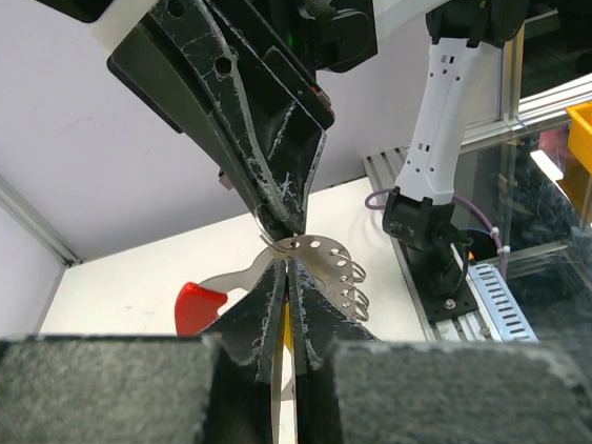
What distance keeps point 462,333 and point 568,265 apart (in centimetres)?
17.7

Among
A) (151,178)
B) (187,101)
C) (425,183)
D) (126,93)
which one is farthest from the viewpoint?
(151,178)

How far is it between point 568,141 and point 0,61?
0.968m

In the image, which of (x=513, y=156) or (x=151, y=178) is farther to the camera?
(x=151, y=178)

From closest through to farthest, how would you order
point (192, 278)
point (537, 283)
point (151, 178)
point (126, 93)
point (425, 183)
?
point (425, 183), point (537, 283), point (126, 93), point (192, 278), point (151, 178)

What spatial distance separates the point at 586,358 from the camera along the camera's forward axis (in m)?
0.480

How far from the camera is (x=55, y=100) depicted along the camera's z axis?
704 millimetres

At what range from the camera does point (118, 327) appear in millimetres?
741

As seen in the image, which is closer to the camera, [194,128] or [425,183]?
[194,128]

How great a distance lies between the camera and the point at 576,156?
684 mm

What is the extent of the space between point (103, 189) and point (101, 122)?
0.538ft

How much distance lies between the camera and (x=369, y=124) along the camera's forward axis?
809mm

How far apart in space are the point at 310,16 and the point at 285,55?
90 millimetres

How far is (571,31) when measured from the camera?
181.6cm

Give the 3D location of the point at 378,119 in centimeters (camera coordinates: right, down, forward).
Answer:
(15.9, -20.0, 80.2)

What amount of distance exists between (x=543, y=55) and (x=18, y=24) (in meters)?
2.279

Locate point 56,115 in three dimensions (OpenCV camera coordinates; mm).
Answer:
(-429, -191, 723)

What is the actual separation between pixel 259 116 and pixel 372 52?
6.38 inches

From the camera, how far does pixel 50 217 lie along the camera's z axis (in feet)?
2.925

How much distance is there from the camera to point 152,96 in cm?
18.9

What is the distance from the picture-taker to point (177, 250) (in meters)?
0.841

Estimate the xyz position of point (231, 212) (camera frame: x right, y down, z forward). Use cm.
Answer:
(-14.2, -2.2, 91.1)

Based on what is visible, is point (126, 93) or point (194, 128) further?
point (126, 93)
